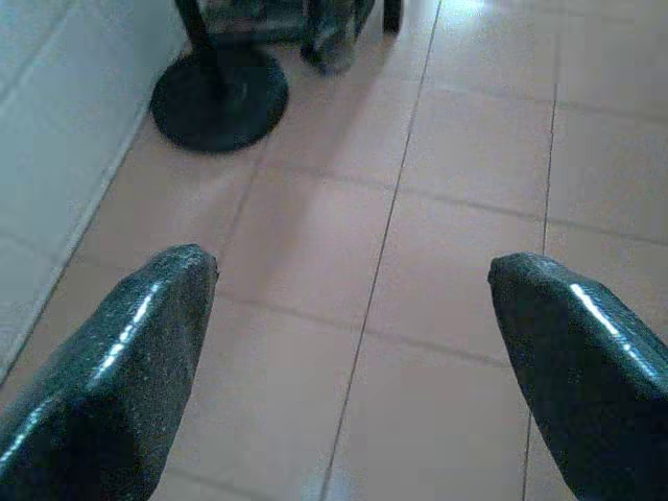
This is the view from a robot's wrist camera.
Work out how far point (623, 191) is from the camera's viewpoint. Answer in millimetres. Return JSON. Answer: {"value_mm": 858}
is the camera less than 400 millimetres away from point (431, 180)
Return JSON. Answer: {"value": false}
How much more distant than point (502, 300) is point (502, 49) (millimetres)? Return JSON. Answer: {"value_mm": 904}
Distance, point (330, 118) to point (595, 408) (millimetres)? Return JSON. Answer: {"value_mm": 933}
